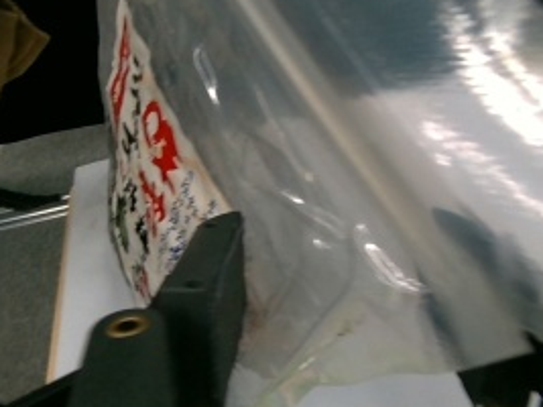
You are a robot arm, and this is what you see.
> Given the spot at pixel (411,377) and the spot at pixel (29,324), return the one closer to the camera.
The spot at pixel (411,377) sits closer.
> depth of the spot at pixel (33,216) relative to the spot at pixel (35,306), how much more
Roughly 19.1 cm farther from the camera.
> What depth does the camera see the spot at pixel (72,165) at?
About 145.4 cm.
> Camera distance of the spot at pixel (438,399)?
The spot at pixel (438,399) sits about 23.5 cm away.
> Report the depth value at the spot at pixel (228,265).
8.2 cm.
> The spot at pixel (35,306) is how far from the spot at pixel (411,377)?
Roughly 113.2 cm.
